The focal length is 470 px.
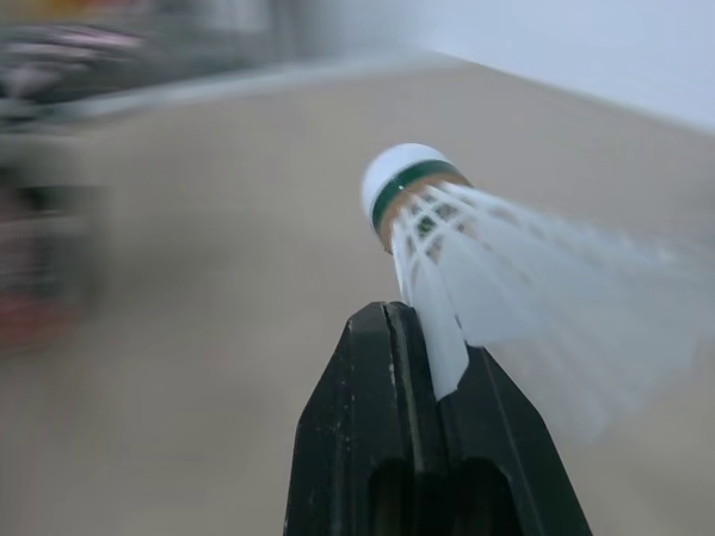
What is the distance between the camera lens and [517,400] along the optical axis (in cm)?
6.4

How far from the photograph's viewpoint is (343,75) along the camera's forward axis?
31.53 inches

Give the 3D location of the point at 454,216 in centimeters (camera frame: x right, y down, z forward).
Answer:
(2.1, -1.1, 10.0)

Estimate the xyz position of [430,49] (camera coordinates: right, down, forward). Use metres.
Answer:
(0.134, -0.404, 0.858)

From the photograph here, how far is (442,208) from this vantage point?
0.331 ft

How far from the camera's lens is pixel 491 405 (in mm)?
62

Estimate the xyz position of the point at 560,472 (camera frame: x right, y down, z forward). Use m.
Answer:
(0.026, 0.026, 0.058)

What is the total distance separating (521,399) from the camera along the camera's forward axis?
2.53 inches

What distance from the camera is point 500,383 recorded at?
0.07m

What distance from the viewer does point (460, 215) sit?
10.0cm

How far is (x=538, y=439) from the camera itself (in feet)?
0.20

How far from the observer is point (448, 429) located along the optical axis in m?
0.06
